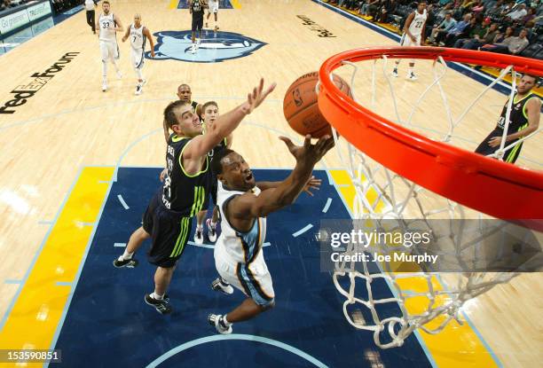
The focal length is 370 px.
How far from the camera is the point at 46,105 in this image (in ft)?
22.9

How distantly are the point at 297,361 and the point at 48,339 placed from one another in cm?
193

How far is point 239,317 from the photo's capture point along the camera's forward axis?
275 cm

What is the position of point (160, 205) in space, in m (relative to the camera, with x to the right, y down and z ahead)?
(-0.88, 0.17, 2.95)

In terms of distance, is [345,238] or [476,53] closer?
[476,53]

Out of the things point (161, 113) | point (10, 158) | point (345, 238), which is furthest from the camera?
point (161, 113)

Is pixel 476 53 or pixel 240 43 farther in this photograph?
pixel 240 43

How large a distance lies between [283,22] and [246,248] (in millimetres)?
14561

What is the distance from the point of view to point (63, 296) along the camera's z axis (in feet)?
10.6

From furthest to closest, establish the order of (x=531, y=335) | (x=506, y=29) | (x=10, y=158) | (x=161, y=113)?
(x=506, y=29) > (x=161, y=113) > (x=10, y=158) > (x=531, y=335)

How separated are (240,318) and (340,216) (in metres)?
1.98

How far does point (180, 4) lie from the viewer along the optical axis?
18.3 meters

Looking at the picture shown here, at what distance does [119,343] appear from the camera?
2887mm

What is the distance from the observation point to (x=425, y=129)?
658 centimetres

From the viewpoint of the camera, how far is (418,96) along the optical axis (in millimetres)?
8016

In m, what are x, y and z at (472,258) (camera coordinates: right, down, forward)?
(1.35, 0.50, 2.51)

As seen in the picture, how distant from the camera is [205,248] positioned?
3.83 m

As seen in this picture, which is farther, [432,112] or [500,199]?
[432,112]

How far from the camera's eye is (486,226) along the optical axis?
2.35 m

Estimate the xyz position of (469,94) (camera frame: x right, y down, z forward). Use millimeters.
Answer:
(4457, -2014, 8391)

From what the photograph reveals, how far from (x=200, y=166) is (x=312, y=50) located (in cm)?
965

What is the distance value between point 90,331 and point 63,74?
7585 mm

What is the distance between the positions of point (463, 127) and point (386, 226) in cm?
448
